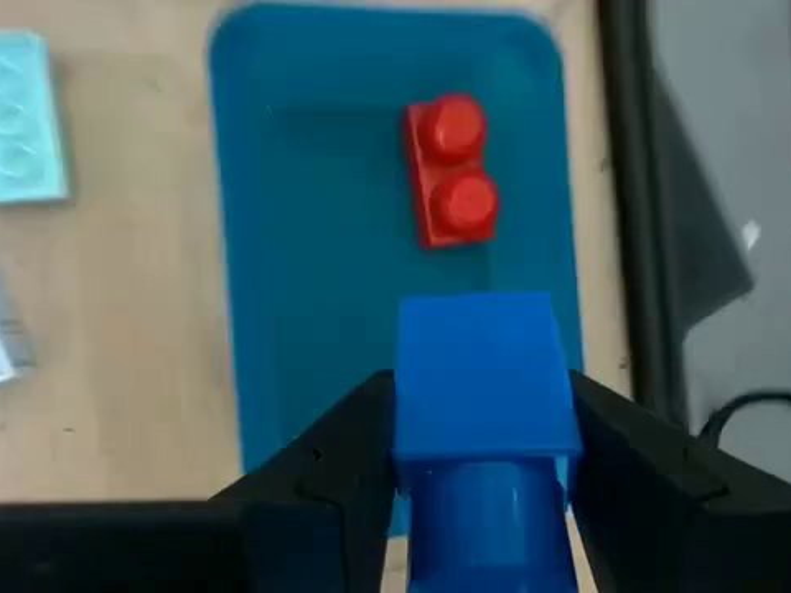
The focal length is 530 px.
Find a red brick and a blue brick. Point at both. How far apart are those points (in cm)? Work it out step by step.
Red brick: pixel (452, 170), depth ~ 22.8 cm
Blue brick: pixel (485, 387), depth ~ 9.0 cm
Gap across the image ~ 7.0 cm
Depth gap = 22.8 - 9.0 = 13.8 cm
Total distance = sqrt(gap across the image**2 + depth gap**2) = sqrt(7.0**2 + 13.8**2) = 15.5 cm
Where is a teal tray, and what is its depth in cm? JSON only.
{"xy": [289, 247], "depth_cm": 23.8}
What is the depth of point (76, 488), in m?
0.219
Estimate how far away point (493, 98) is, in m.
0.226
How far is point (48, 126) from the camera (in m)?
0.205
